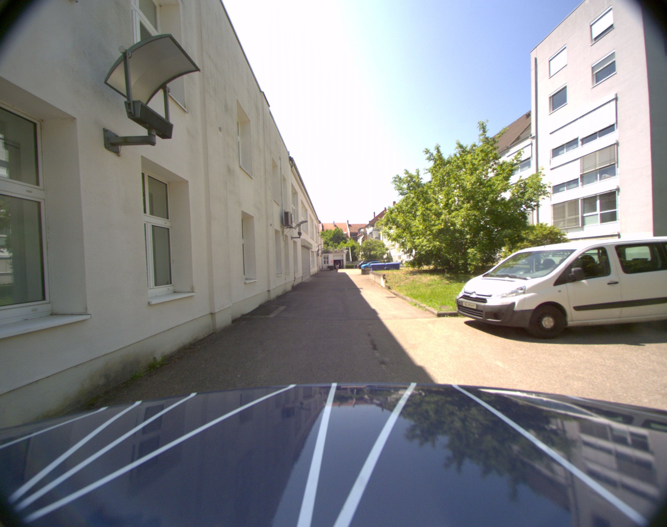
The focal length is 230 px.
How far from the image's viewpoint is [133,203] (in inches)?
135

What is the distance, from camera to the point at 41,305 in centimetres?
264

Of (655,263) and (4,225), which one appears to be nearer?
(4,225)

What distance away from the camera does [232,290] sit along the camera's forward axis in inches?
257

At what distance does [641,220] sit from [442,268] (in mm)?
12791

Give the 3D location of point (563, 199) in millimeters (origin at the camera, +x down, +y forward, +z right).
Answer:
(-5477, 19163, 18699)

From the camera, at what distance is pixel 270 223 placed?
10200mm

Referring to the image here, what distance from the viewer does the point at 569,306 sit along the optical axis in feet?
14.3

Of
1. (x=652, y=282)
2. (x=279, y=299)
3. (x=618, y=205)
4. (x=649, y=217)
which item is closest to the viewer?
(x=652, y=282)

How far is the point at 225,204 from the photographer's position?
630cm

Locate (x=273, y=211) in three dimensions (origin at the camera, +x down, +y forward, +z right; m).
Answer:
(-2.59, 11.09, -2.92)

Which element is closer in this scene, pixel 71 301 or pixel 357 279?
pixel 71 301

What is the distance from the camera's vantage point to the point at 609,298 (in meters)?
4.42

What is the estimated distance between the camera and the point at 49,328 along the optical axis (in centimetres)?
266

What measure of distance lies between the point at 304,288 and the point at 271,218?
7.16 m

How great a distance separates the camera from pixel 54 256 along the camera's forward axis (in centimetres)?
263

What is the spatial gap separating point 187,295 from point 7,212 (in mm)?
2503

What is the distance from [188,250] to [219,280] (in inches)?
47.0

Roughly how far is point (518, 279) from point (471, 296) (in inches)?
37.2

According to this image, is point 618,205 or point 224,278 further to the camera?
point 618,205

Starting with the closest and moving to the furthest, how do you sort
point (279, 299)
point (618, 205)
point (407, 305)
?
point (407, 305) < point (279, 299) < point (618, 205)

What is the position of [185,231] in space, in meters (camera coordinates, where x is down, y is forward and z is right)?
(-0.69, 4.64, -2.96)

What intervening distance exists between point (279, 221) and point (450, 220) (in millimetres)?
9232
